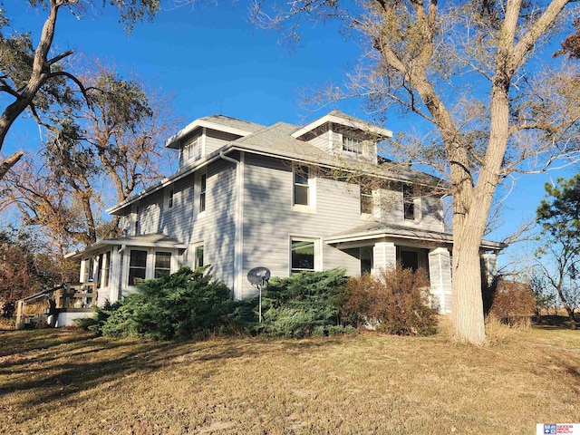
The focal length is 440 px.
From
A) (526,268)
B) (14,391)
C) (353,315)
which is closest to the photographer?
(14,391)

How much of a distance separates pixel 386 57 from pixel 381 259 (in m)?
5.72

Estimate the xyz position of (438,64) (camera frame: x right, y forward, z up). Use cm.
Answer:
(350, 1028, 361)

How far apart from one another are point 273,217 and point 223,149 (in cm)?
254

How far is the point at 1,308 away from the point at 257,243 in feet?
38.0

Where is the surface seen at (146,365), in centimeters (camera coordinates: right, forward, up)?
(-255, 773, -263)

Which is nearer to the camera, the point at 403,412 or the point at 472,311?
the point at 403,412

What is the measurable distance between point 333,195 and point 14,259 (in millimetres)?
13519

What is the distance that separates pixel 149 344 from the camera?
1019 cm

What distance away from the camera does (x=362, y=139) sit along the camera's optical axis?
15.9m

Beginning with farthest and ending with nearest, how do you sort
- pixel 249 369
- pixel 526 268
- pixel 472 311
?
pixel 526 268, pixel 472 311, pixel 249 369

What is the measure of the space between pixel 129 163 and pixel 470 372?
22.3 metres

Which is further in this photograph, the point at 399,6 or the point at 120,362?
the point at 399,6

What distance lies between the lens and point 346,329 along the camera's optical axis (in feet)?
37.3

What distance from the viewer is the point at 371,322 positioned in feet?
39.4

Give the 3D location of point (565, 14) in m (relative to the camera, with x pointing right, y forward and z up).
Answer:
(6.30, 9.97, 4.64)

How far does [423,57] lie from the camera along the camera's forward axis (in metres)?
10.3

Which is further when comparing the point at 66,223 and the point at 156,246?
the point at 66,223

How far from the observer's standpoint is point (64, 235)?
84.1ft

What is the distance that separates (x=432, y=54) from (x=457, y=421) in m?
8.47

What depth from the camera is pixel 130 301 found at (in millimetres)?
12016

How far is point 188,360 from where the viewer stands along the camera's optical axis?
8062mm

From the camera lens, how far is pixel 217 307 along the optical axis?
36.6 ft
